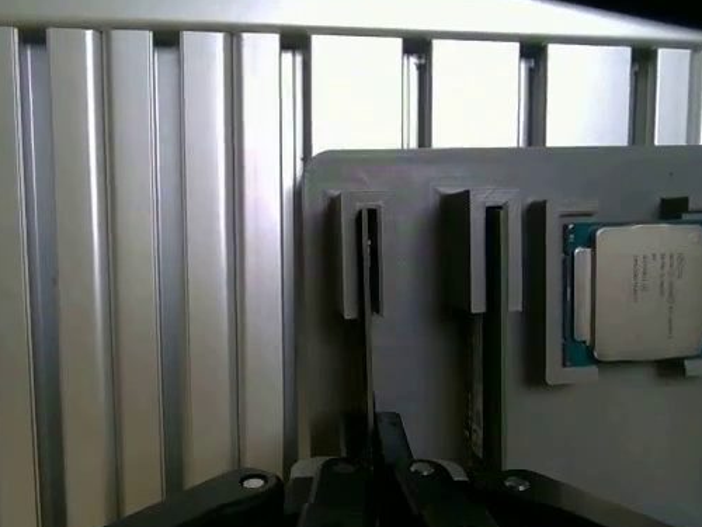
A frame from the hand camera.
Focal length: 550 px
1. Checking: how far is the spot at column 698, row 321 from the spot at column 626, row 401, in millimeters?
Approximately 35 mm
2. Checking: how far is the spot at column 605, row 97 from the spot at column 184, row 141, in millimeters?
Approximately 141 mm
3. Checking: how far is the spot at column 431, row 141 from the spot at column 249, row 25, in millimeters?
Approximately 68 mm
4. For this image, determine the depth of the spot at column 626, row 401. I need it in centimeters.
Approximately 18.9 cm
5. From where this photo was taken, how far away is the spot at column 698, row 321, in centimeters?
Approximately 17.5 cm
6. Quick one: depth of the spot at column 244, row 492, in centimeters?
Approximately 9.9 cm
